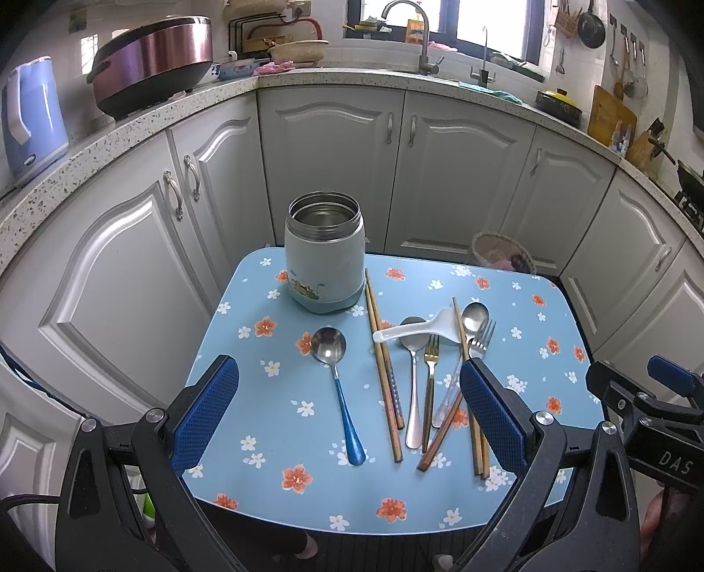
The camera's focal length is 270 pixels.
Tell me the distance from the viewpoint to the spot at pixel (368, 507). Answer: 19.8 cm
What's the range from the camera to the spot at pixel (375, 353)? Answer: 31.8 cm
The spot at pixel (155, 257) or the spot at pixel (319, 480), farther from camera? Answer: The spot at pixel (155, 257)
